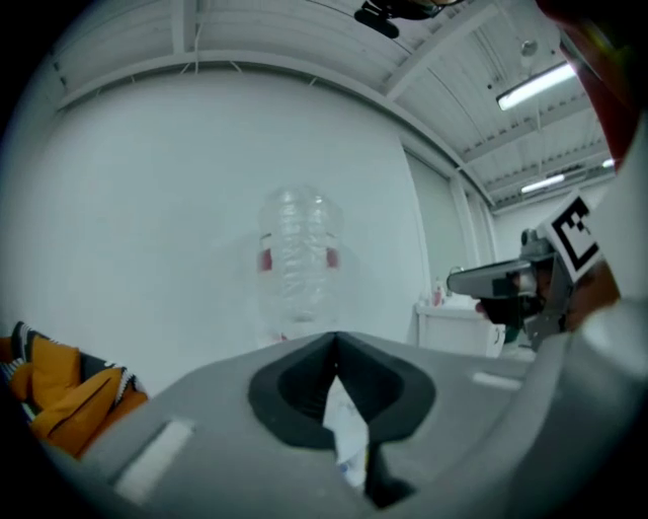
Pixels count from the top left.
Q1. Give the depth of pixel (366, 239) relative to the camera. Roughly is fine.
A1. 89 cm.

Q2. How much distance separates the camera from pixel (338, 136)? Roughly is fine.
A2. 95 cm.

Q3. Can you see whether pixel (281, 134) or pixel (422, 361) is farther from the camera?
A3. Pixel (281, 134).

